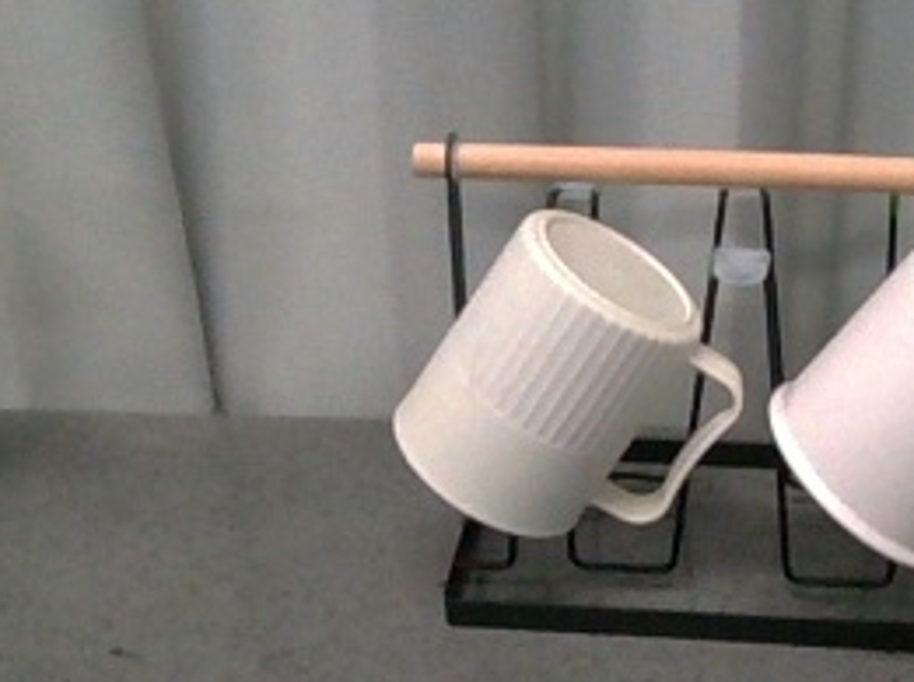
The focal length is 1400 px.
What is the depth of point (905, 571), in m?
0.59
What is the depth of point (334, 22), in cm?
61.3
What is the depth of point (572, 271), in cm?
51.4
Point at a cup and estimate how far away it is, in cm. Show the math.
Position in the image: (572, 344)
Opposite edges: (490, 526), (663, 267)
Apparent size = sqrt((663 - 490)^2 + (526 - 267)^2) = 311 px
Actual size ≈ 11.9 cm
Depth = focal length * actual size / apparent size = 1400 * 11.9 / 311 = 53.6 cm
